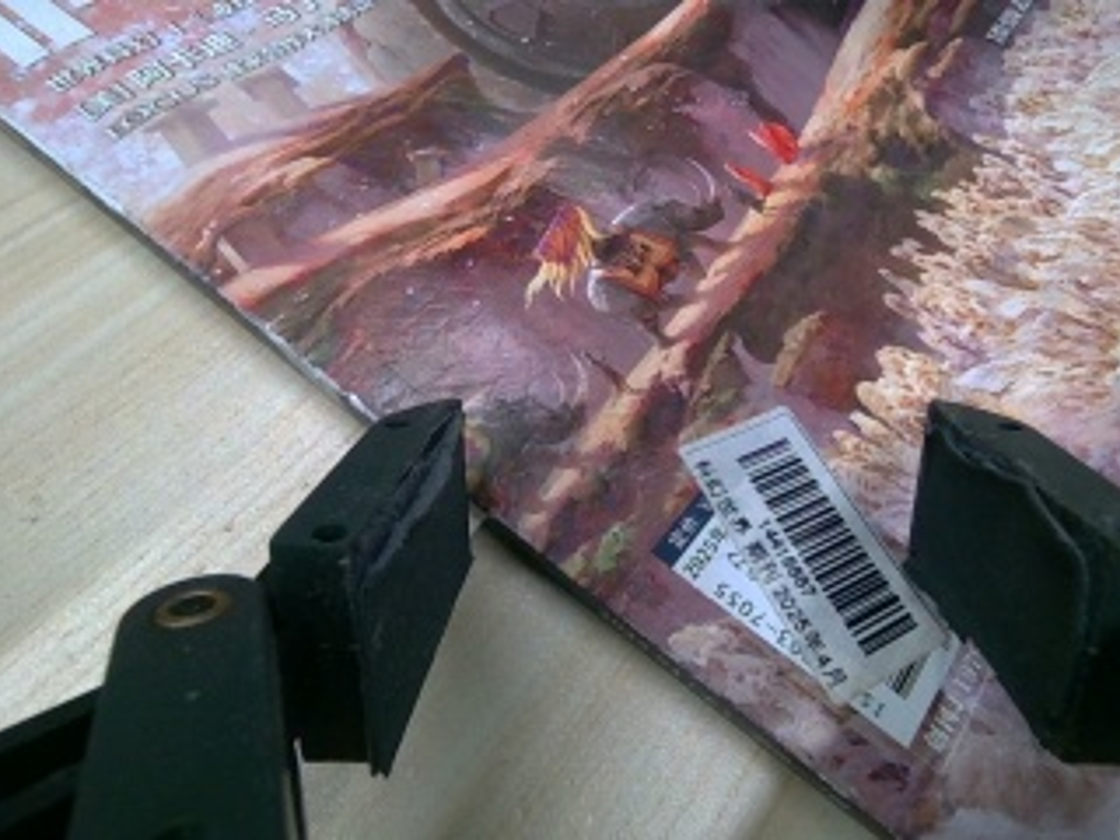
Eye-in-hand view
<question>Measure longest side of the barcode sticker at 824,568. (in centimeters) Round it. Number only.</question>
<answer>4</answer>
<question>Please compare the barcode sticker at 824,568 and the magazine at 631,218 and say which is nearer to the camera.</question>
<answer>barcode sticker</answer>
